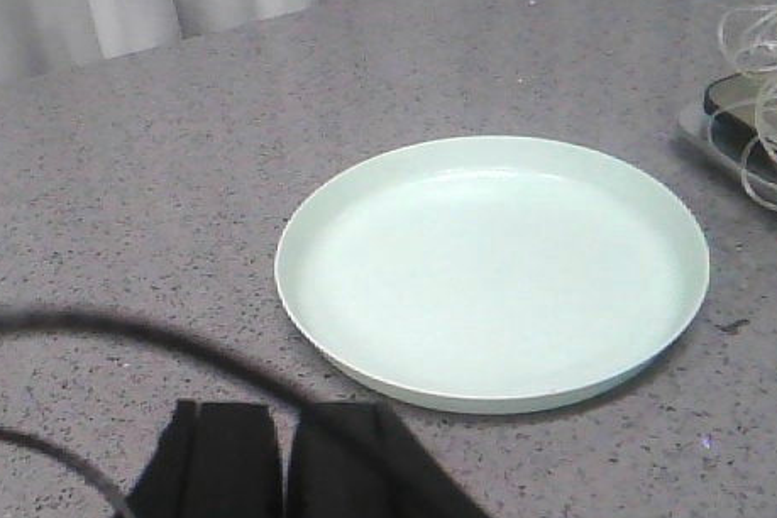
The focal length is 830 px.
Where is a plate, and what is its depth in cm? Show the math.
Position in the image: (484, 275)
Endpoints: (275, 274), (708, 274)
Size in pixels = 708 - 275 = 433 px
Real size ≈ 17.7 cm
Distance = focal length × real size / size in pixels = 830 × 17.7 / 433 = 33.9 cm
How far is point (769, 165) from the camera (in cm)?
36.6
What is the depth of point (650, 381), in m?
0.319
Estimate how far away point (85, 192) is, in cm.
49.2
